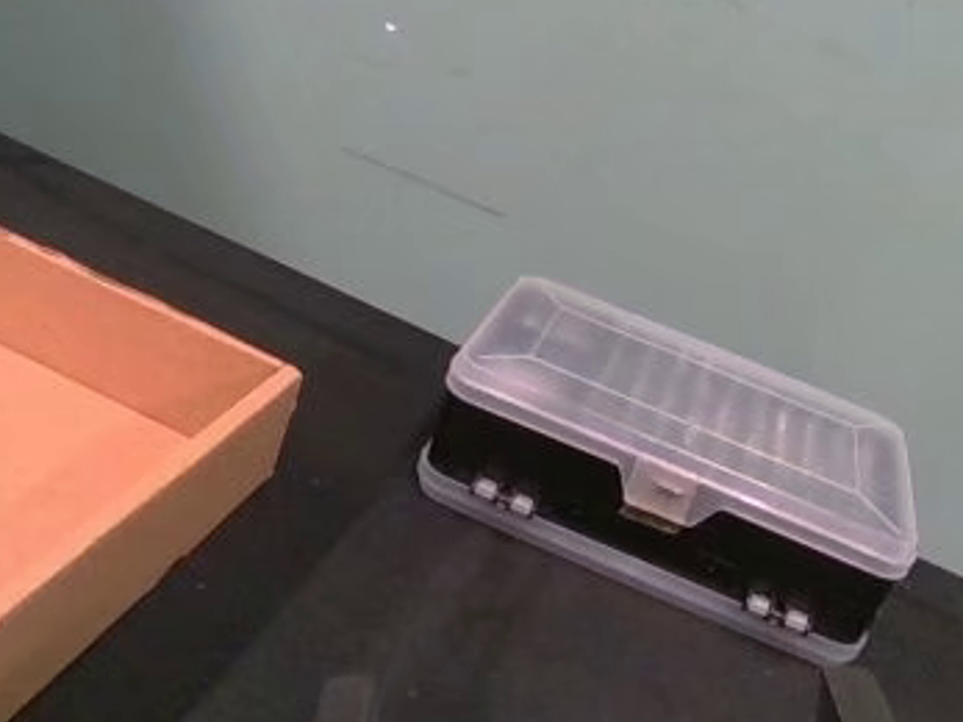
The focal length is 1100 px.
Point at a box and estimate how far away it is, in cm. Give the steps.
Location: (731, 490)
Edge pixels: (447, 373), (911, 565)
Size in the image = √((911 − 447)² + (565 − 373)²) = 502 px
Physical size ≈ 15.1 cm
Distance = focal length × physical size ÷ size in the image = 1100 × 15.1 ÷ 502 = 33.1 cm
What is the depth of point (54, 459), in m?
0.318
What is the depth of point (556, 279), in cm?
72.5
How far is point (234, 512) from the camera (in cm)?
32.2
